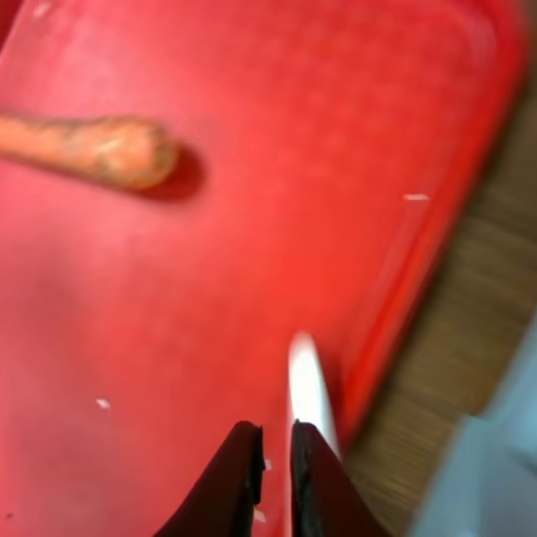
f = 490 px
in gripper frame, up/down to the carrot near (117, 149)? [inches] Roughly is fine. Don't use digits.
up: one inch

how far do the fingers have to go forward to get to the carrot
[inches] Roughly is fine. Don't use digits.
seven inches

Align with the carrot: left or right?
left

